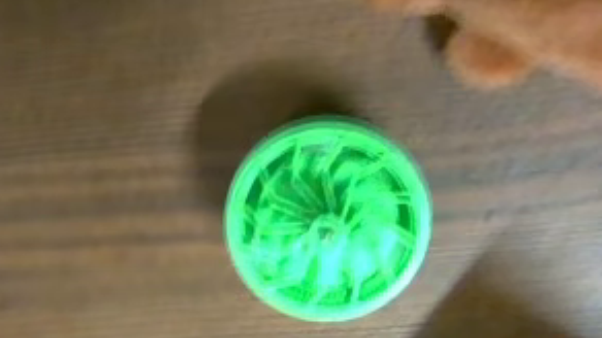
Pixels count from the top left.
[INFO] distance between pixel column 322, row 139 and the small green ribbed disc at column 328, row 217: 2.0 centimeters
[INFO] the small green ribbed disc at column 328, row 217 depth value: 17.2 centimeters
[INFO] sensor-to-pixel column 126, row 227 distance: 20.0 centimeters
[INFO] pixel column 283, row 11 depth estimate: 19.0 centimeters
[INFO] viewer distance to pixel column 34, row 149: 19.6 centimeters
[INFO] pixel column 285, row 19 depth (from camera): 19.0 centimeters
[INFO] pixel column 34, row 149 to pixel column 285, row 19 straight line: 8.5 centimeters
